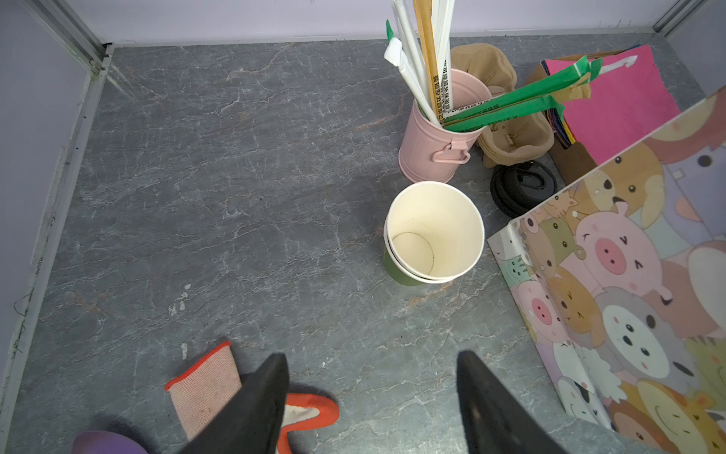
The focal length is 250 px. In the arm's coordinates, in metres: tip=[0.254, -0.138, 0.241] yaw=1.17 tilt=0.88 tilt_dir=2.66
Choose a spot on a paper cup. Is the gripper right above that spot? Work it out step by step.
Paper cup: at (435, 226)
Where the gripper would land: (349, 349)
Gap right in the image ~ 0.096 m
Gap up in the image ~ 0.124 m
Image right, in the arm's axes = (cos(yaw), sin(yaw)) = (cos(1.17), sin(1.17)) = (0.390, 0.921)
Image up, in the arm's axes = (-sin(yaw), cos(yaw)) = (-0.921, 0.390)
Move = gap right * image right + gap up * image up = 0.096 * (0.390, 0.921) + 0.124 * (-0.921, 0.390) = (-0.077, 0.137) m
Target = tip + move = (0.254, -0.138) + (-0.077, 0.137) = (0.177, -0.001) m
Length of the move = sqrt((-0.077)**2 + 0.137**2) = 0.157 m
Lined up (within 0.02 m)? 0.157 >= 0.02, so no
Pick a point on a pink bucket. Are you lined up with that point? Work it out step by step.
Pink bucket: at (435, 150)
Where the gripper would land: (349, 349)
Gap right in the image ~ 0.098 m
Gap up in the image ~ 0.209 m
Image right, in the arm's axes = (cos(yaw), sin(yaw)) = (cos(1.17), sin(1.17)) = (0.390, 0.921)
Image up, in the arm's axes = (-sin(yaw), cos(yaw)) = (-0.921, 0.390)
Move = gap right * image right + gap up * image up = 0.098 * (0.390, 0.921) + 0.209 * (-0.921, 0.390) = (-0.154, 0.172) m
Target = tip + move = (0.254, -0.138) + (-0.154, 0.172) = (0.100, 0.034) m
Length of the move = sqrt((-0.154)**2 + 0.172**2) = 0.231 m
Lined up (within 0.02 m)? 0.231 >= 0.02, so no
